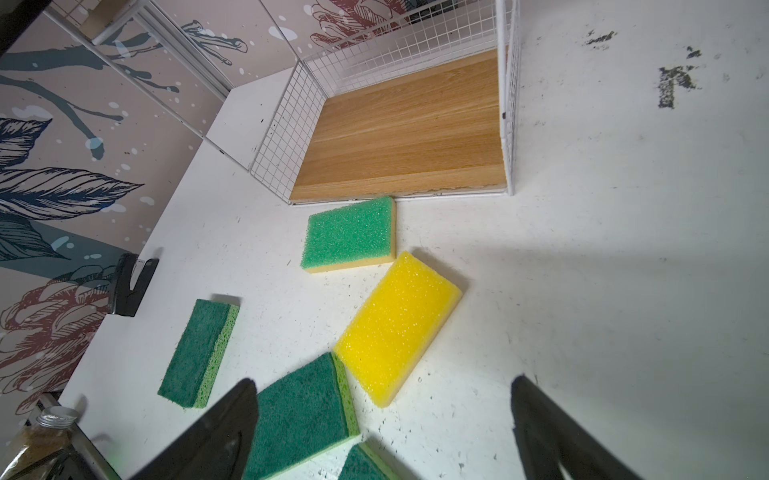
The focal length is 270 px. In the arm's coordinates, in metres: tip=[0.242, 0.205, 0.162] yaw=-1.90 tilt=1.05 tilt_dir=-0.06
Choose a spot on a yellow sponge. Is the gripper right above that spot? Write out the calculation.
Yellow sponge: pixel (397, 326)
Spot straight below the gripper: (461, 395)
Error right in the picture: about -0.045 m
Error up in the picture: about 0.051 m
Picture right, in the arm's axes = (cos(yaw), sin(yaw)) = (cos(-1.90), sin(-1.90)) = (-0.323, -0.946)
Picture up, in the arm's axes = (-sin(yaw), cos(yaw)) = (0.946, -0.323)
Move = error right * picture right + error up * picture up = -0.045 * (-0.323, -0.946) + 0.051 * (0.946, -0.323) = (0.063, 0.026) m
New position = tip + move = (0.242, 0.205) + (0.063, 0.026) = (0.305, 0.231) m
Length of the move = sqrt(0.063^2 + 0.026^2) = 0.068 m
Lined up (within 0.02 m)? 0.068 >= 0.02, so no
